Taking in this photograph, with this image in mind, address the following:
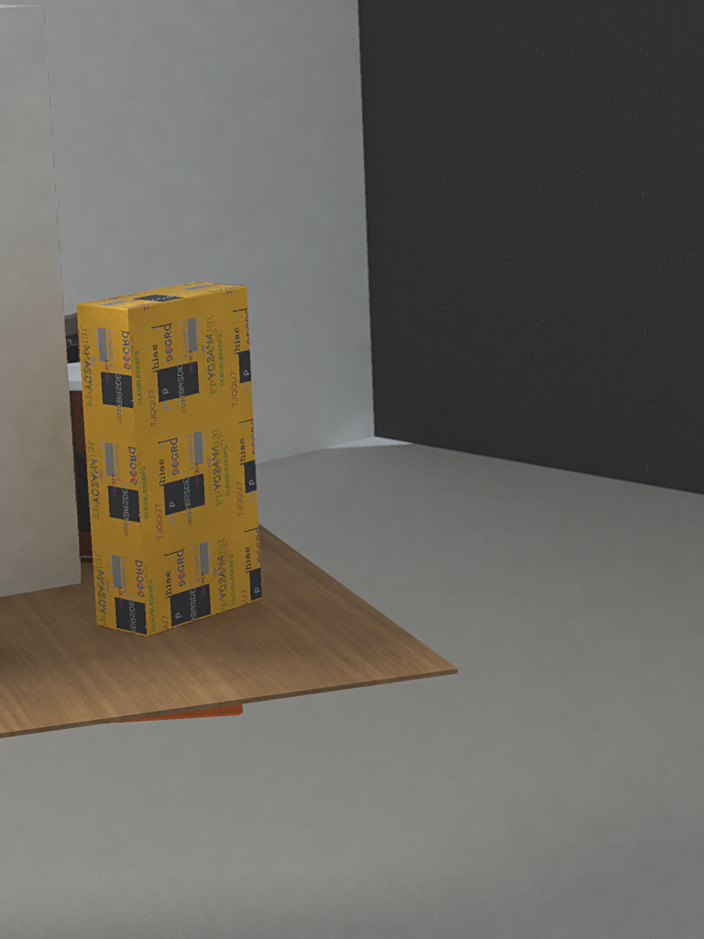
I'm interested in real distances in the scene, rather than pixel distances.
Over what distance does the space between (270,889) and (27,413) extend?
2038 millimetres

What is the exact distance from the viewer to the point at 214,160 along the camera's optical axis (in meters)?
5.777

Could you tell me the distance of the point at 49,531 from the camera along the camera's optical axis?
142.1 cm

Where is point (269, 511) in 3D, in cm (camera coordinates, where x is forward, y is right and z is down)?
(550.3, -18.2, 9.2)

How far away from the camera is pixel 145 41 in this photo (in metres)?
5.592

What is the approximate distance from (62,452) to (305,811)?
7.480 ft

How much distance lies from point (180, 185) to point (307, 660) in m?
4.525

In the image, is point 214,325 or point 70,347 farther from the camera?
point 70,347

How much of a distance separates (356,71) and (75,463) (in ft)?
15.358

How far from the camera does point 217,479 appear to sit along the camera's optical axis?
1.347m

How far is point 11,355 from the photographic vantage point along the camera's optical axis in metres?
1.392

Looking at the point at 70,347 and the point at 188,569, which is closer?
the point at 188,569

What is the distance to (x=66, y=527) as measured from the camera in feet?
4.679

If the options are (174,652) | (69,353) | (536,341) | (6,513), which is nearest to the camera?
(174,652)

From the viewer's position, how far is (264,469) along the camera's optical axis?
5.920 metres

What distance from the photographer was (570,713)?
4.033 m

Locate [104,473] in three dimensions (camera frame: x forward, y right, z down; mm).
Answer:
(1318, -131, 2)
